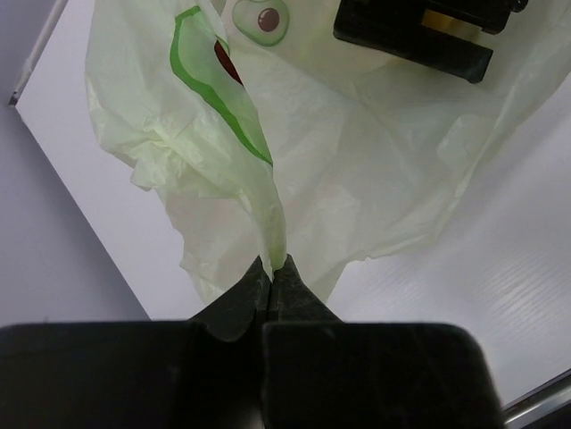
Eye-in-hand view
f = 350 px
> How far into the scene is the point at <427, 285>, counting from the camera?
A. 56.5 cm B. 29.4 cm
B.
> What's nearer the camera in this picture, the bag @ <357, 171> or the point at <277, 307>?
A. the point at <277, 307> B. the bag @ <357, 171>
A.
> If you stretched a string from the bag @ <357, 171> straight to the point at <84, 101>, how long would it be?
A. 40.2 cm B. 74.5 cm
A.
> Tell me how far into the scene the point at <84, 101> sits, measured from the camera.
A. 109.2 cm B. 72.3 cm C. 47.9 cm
C.
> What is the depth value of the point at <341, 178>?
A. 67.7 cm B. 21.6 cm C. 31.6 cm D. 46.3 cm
C.
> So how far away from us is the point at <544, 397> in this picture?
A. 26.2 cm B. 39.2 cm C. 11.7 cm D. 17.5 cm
A.
